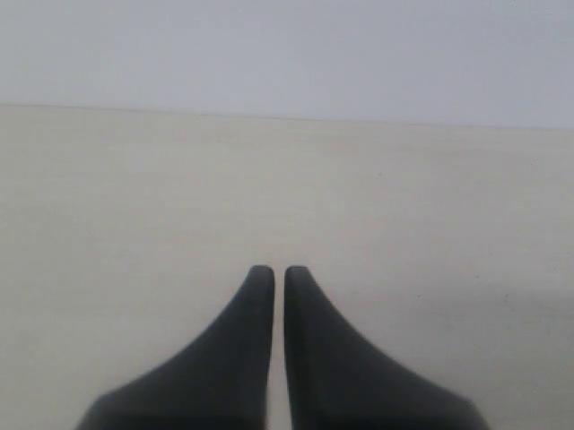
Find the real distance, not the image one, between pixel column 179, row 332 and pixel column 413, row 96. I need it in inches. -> They're about 18.5 inches apart.
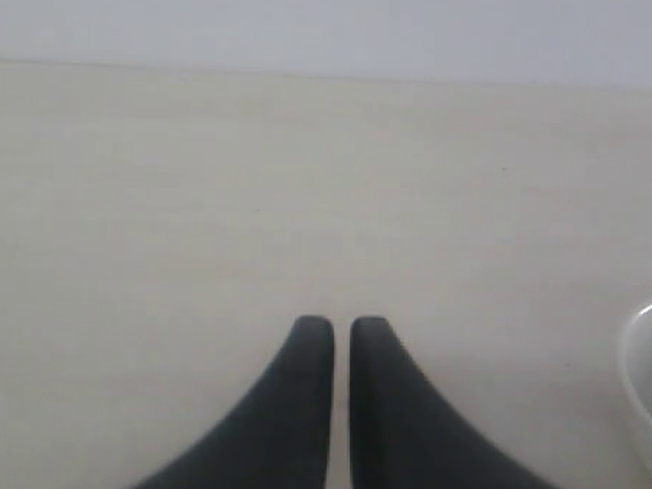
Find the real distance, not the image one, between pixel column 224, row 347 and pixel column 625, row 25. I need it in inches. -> They're about 18.2 inches apart.
